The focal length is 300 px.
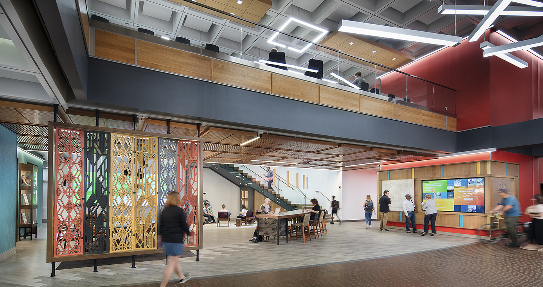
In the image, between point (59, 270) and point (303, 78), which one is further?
point (303, 78)

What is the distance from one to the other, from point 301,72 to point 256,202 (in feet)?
39.3

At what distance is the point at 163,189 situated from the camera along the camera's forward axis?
21.0ft

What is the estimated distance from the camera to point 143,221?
616 centimetres

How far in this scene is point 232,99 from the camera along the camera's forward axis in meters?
6.93

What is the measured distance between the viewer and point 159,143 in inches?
251

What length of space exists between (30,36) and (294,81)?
5827 mm

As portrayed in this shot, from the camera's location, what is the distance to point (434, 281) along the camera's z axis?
5285mm

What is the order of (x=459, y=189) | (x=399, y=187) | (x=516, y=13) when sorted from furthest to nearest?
1. (x=399, y=187)
2. (x=459, y=189)
3. (x=516, y=13)

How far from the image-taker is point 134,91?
5.84 m

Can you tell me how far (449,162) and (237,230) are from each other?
891 centimetres

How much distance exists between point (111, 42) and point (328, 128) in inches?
219

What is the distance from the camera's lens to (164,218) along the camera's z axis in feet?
14.8

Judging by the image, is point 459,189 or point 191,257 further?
point 459,189

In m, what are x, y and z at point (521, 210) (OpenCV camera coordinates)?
(9.07, 2.43, 10.95)

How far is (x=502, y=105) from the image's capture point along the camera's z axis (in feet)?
35.3

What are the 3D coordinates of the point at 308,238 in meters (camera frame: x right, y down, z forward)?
(1.26, 3.26, 10.33)

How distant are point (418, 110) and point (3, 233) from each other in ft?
41.1

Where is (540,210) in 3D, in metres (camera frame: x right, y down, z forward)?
(7.13, 1.79, 7.99)

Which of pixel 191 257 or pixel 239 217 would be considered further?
pixel 239 217

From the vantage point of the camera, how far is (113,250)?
5.81 meters

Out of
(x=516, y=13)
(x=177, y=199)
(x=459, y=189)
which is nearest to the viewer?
(x=177, y=199)

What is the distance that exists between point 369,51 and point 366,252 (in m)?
6.95
